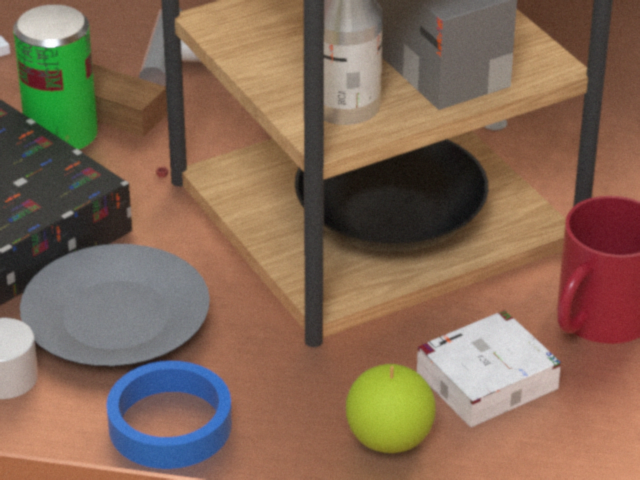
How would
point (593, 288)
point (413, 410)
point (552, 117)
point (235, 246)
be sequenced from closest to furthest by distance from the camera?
point (413, 410) < point (593, 288) < point (235, 246) < point (552, 117)

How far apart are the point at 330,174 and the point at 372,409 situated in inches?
7.15

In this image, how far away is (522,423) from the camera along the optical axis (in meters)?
1.55

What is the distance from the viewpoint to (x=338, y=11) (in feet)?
4.95

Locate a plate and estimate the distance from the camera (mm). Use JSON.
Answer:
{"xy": [115, 304], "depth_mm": 1655}

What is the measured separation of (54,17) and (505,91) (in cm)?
42.7

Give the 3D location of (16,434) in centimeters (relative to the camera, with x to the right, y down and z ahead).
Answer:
(-23.0, 14.8, 154.0)

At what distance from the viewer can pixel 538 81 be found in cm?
160.9

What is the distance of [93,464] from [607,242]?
1.506 ft

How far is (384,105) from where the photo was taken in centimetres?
158.2

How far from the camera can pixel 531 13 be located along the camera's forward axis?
201.5 cm

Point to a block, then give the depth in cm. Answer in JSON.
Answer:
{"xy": [128, 101], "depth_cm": 183.9}

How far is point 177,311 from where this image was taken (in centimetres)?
164.2

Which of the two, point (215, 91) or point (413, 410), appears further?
point (215, 91)

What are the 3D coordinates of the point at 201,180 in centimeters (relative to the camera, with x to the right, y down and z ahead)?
(-10.3, -5.2, 177.1)

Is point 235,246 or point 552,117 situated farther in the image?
point 552,117

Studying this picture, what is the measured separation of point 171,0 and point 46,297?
0.26 meters

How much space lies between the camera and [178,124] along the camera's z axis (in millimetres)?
1747

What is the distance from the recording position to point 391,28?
1.60m
